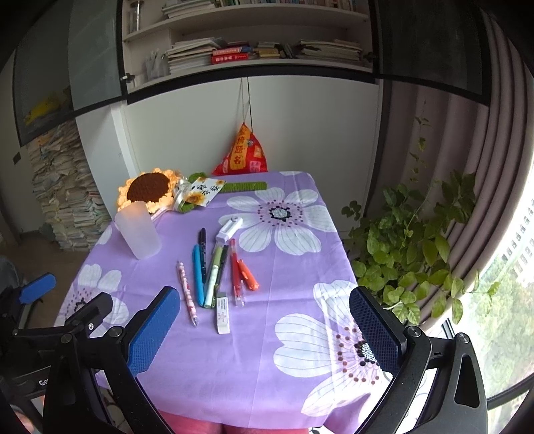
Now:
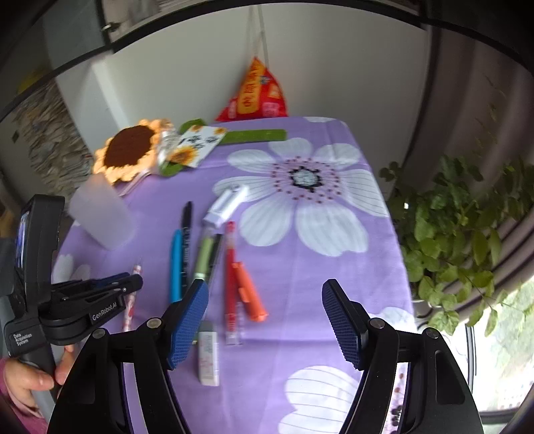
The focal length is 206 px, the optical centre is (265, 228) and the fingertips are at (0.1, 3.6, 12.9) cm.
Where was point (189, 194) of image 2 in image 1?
[201, 224]
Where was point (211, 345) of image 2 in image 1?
[225, 304]
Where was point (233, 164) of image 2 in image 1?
[230, 205]
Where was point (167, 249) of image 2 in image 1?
[189, 256]
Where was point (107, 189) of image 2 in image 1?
[146, 214]
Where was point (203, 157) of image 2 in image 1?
[209, 200]
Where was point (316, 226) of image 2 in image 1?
[287, 239]
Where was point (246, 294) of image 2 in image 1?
[246, 275]
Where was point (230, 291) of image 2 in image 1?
[236, 275]
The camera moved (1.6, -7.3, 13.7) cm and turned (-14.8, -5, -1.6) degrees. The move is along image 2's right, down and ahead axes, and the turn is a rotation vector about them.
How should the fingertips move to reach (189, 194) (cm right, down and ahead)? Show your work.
Same point in image 1: (201, 224)
Lens distortion: too large to triangulate
Depth ≈ 29.5 cm
Right of the camera ≈ -11.5 cm
Down from the camera ≈ -5.1 cm
From the fingertips = (right, down, depth) − fingertips = (-11.5, -5.1, 29.5) − (0.1, 3.6, 12.9) = (-11.6, -8.7, 16.6) cm
Between the fingers? no
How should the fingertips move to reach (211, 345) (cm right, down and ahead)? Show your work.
Same point in image 1: (225, 304)
Lens distortion: too large to triangulate
Depth ≈ 16.3 cm
Right of the camera ≈ -4.9 cm
Down from the camera ≈ 10.7 cm
From the fingertips = (right, down, depth) − fingertips = (-4.9, 10.7, 16.3) − (0.1, 3.6, 12.9) = (-5.0, 7.1, 3.4) cm
Between the fingers? no
